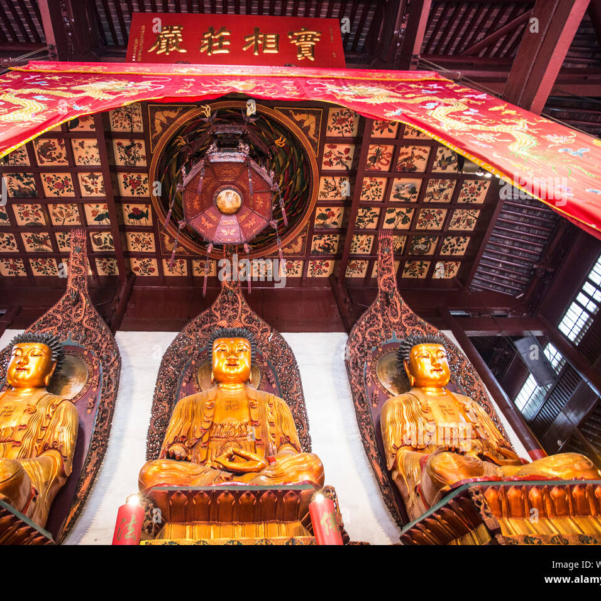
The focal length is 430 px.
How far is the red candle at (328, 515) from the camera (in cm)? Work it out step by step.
Edges: (317, 492), (330, 544)
True span ≈ 27.3 cm
Apparent span = sqrt((330 - 317)^2 + (544 - 492)^2) = 54 px
Distance from the camera = focal length * true span / apparent span = 430 * 27.3 / 54 = 217.4 cm
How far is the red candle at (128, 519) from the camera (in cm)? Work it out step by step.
Edges: (135, 493), (125, 544)
True span ≈ 23.7 cm
Apparent span = sqrt((135 - 125)^2 + (544 - 493)^2) = 52 px
Distance from the camera = focal length * true span / apparent span = 430 * 23.7 / 52 = 196.0 cm
